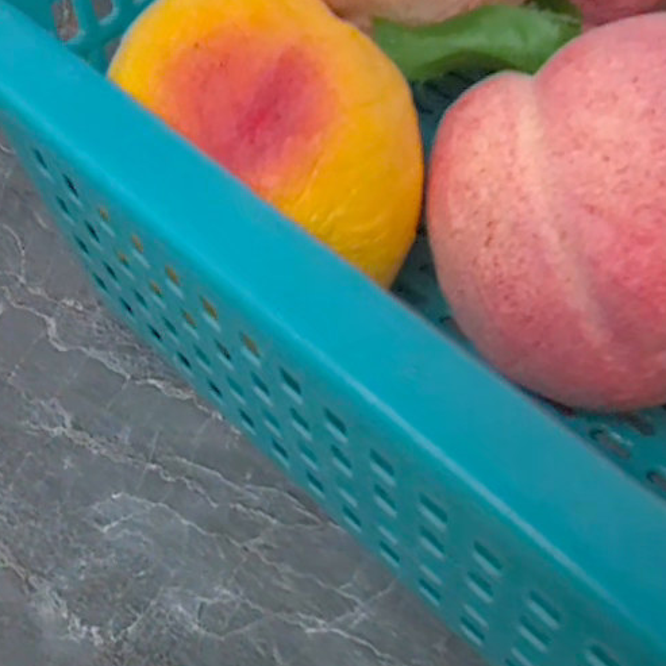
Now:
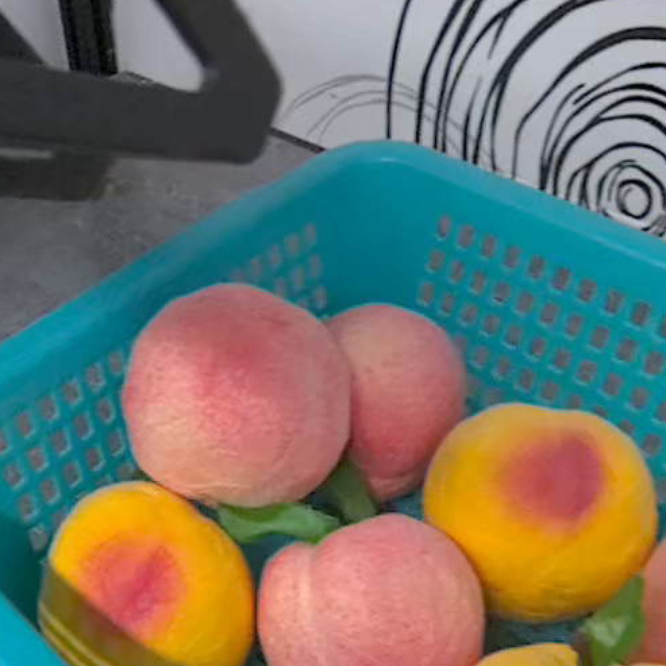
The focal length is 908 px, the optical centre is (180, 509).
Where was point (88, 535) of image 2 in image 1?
[174, 33]
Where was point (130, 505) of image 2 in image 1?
out of view
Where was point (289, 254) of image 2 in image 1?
out of view
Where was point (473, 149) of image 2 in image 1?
out of view
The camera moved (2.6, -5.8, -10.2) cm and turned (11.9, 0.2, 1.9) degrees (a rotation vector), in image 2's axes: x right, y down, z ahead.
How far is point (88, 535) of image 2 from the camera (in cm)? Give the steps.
In image 1: (174, 33)
Lens distortion: small, but non-square pixels can throw off triangulation
Depth ≈ 29.9 cm
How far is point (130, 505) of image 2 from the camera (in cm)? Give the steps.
In image 1: out of view, so can't triangulate
Depth ≈ 30.4 cm
